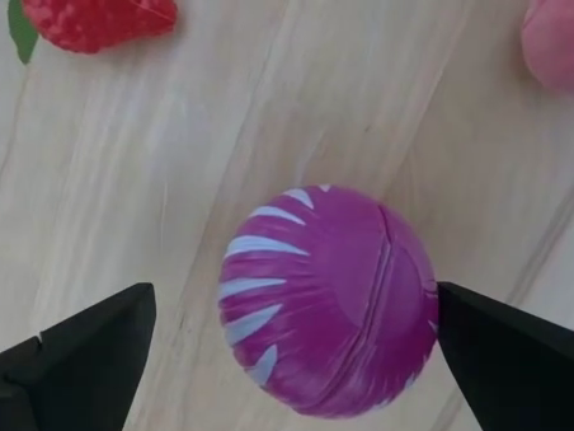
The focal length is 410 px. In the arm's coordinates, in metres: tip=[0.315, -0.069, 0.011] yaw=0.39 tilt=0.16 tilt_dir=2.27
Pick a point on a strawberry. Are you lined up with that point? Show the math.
Strawberry: pixel (97, 19)
Where the gripper would land: (296, 304)
Gap right in the image ≈ -0.048 m
Gap up in the image ≈ 0.072 m
Image right, in the arm's axes = (cos(yaw), sin(yaw)) = (cos(0.39), sin(0.39)) = (0.925, 0.380)
Image up, in the arm's axes = (-sin(yaw), cos(yaw)) = (-0.380, 0.925)
Move = gap right × image right + gap up × image up = -0.048 × (0.925, 0.380) + 0.072 × (-0.380, 0.925) = (-0.072, 0.048) m
Goal = tip + move = (0.315, -0.069) + (-0.072, 0.048) = (0.243, -0.021) m
Distance to move = √((-0.072)² + 0.048²) = 0.087 m
Lined up (within 0.02 m)? 0.087 ≥ 0.02, so no
